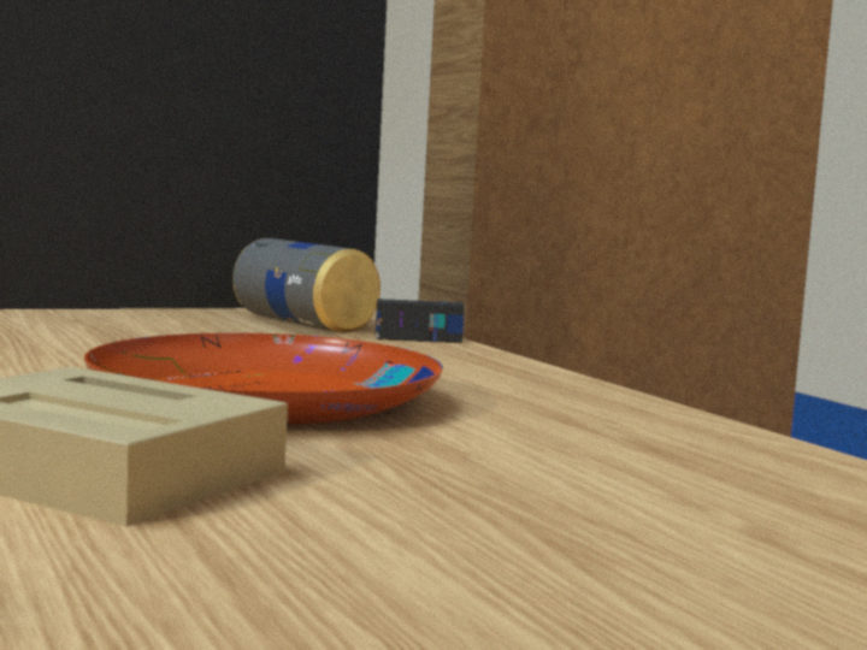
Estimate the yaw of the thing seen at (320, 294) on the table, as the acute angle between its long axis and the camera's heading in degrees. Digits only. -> 42
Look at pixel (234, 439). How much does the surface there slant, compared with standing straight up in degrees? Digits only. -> 0
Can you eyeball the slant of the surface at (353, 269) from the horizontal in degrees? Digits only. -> 90
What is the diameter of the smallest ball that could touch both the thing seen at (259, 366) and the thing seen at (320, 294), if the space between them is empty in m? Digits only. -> 0.157
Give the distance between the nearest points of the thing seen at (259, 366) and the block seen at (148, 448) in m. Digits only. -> 0.023
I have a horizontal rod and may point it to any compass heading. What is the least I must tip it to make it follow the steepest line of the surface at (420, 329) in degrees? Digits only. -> 90
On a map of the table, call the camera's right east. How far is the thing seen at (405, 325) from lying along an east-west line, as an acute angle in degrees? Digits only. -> 5
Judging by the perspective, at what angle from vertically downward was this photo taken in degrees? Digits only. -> 83
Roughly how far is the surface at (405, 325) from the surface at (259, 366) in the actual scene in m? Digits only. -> 0.194
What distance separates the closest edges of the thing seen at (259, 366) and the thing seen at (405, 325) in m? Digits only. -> 0.155
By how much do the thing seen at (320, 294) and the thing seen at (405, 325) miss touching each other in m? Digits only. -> 0.019
